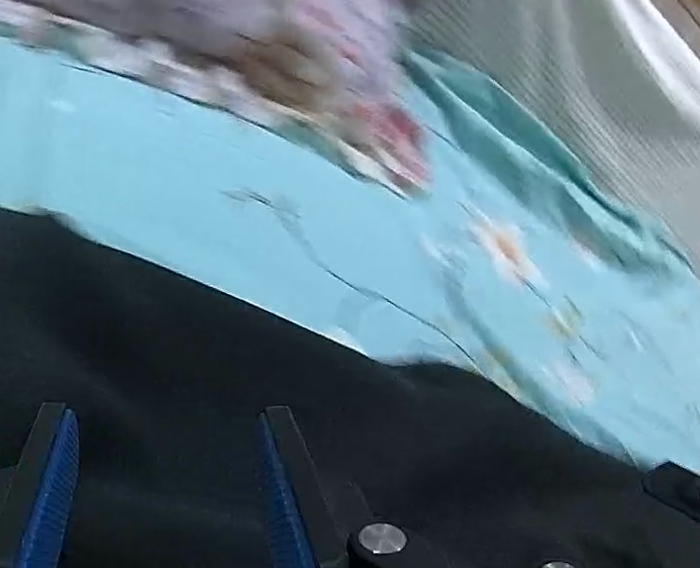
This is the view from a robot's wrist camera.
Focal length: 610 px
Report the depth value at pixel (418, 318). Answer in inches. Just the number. 16.8
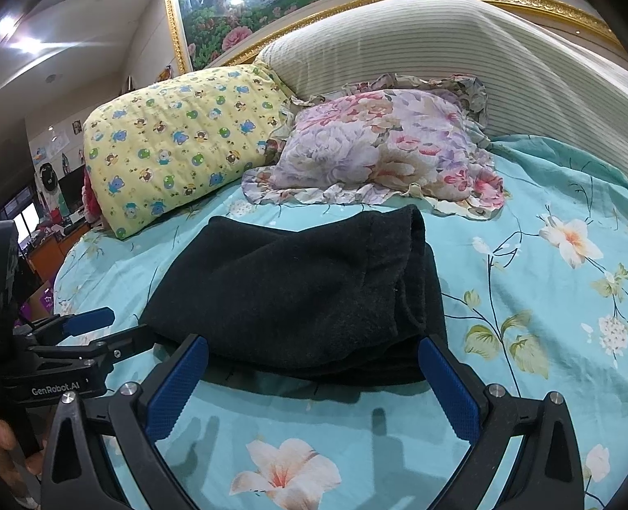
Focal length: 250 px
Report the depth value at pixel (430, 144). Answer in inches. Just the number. 13.2
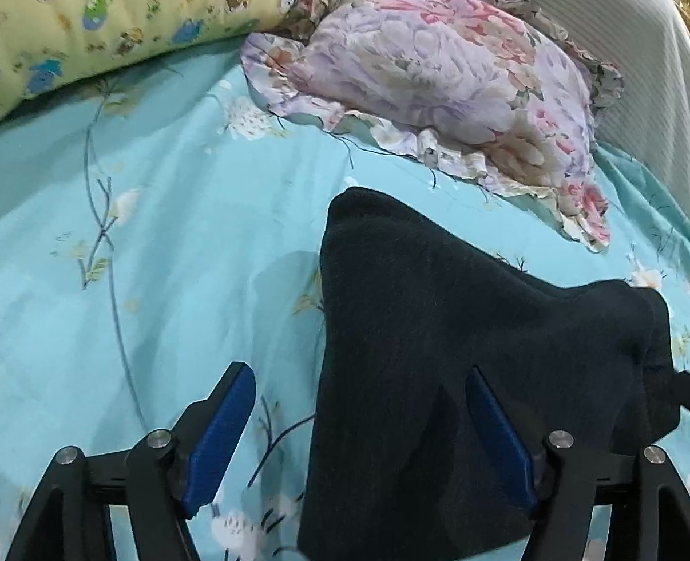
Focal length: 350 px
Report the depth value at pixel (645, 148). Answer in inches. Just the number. 15.4
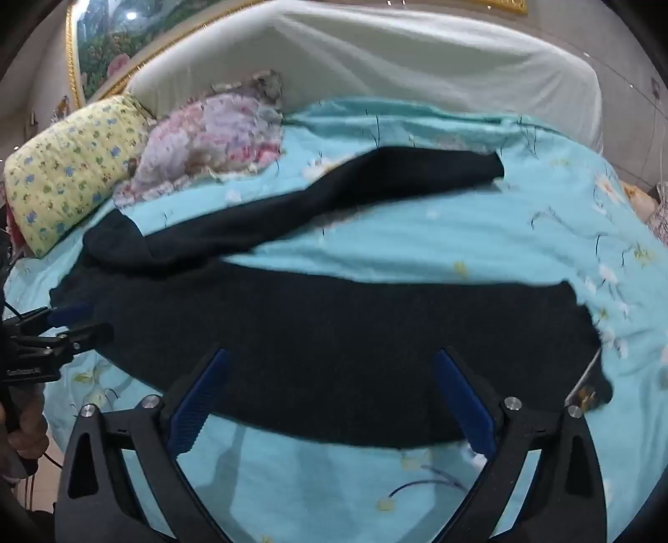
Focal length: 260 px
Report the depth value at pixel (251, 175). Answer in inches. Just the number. 15.5
